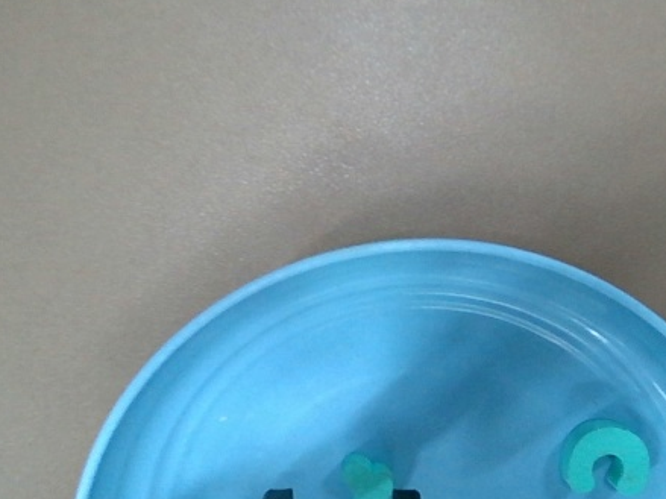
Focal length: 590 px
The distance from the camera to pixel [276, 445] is 0.175 m.
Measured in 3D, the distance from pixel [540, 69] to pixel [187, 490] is 0.162 m.
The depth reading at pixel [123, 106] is 0.177 m.
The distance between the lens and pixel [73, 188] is 0.180 m.
